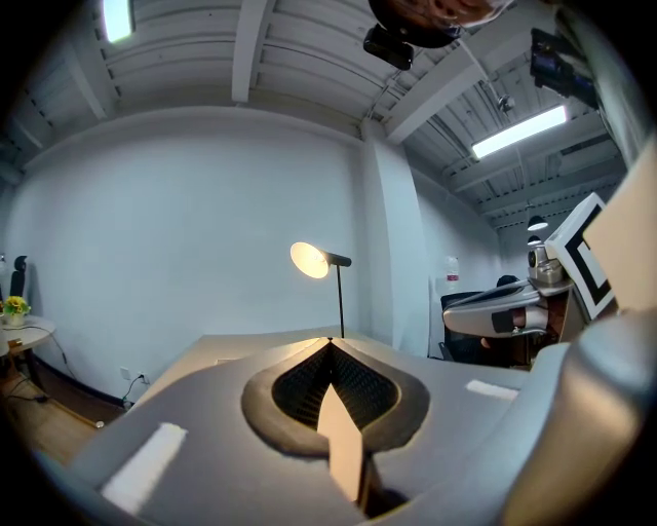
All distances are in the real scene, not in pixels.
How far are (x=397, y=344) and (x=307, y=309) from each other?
2.553 ft

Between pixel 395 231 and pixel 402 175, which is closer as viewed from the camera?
pixel 395 231

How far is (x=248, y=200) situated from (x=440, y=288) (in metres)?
2.032

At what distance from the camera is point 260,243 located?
1031mm

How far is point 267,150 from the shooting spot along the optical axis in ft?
3.756

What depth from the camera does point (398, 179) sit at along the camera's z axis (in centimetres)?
145.2

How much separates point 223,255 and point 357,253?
1060 mm

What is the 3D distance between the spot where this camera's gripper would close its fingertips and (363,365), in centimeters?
4.0

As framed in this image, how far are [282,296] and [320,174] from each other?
1.122 metres

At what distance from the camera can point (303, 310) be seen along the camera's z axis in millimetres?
1087

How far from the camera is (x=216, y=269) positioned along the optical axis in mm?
887

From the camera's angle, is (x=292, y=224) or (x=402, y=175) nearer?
(x=292, y=224)

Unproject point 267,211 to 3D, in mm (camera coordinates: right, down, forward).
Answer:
(-465, -371, 1085)

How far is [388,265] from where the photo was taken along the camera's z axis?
1.206 m

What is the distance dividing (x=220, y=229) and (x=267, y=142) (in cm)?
91.4

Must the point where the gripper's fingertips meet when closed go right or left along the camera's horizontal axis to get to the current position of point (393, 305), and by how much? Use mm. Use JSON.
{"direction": "right", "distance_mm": 491}

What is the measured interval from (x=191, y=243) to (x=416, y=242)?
72.44 inches

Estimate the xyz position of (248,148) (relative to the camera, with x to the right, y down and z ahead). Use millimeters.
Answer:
(-696, -970, 1077)

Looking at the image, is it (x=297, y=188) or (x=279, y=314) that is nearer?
(x=279, y=314)

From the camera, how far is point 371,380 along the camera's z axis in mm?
64

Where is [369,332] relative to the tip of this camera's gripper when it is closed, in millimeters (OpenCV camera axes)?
(347, 594, 1187)

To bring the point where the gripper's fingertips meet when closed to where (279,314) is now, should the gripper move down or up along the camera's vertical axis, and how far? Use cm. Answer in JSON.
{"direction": "down", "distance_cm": 32.5}

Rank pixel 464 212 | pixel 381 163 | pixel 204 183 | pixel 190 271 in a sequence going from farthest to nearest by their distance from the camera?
1. pixel 464 212
2. pixel 381 163
3. pixel 204 183
4. pixel 190 271

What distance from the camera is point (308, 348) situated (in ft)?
0.303

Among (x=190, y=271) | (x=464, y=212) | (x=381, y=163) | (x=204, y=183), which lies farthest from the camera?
(x=464, y=212)

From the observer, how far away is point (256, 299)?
96.8 cm

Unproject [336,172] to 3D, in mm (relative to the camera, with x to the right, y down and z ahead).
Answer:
(65, -876, 1409)
